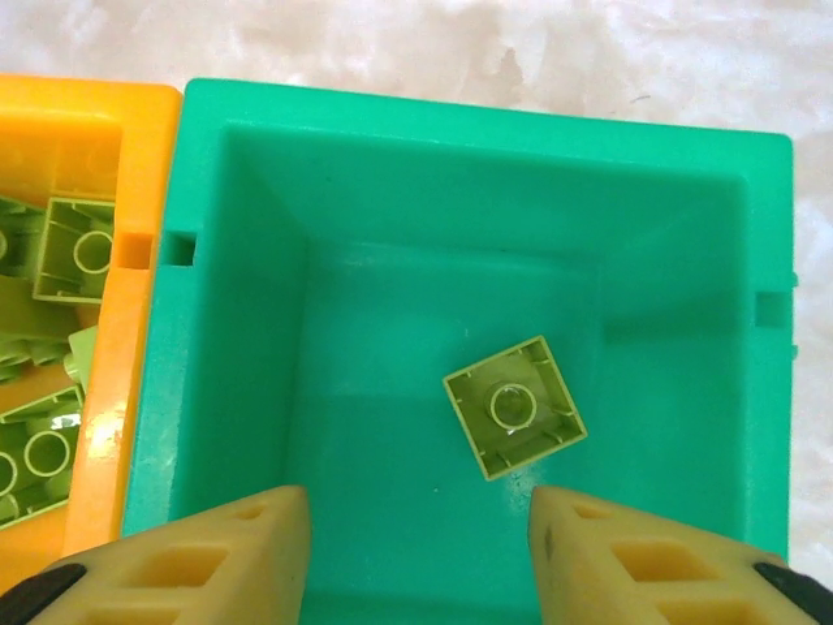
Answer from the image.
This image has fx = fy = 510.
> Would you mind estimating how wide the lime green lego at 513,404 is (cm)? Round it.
~3 cm
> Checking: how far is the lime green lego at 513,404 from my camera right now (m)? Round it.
~0.16 m
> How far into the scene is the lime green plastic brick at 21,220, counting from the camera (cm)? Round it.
~17 cm
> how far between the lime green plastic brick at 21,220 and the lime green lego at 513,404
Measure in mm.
~170 mm
